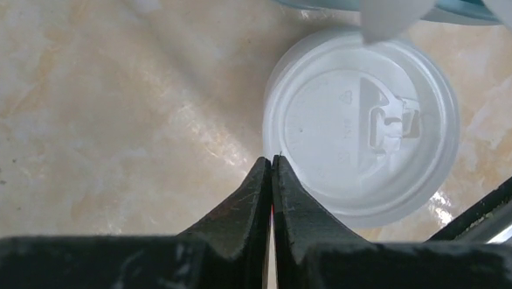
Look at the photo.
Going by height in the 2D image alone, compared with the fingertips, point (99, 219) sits lower.
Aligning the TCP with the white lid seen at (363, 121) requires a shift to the right.
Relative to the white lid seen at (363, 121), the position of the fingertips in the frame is lower.
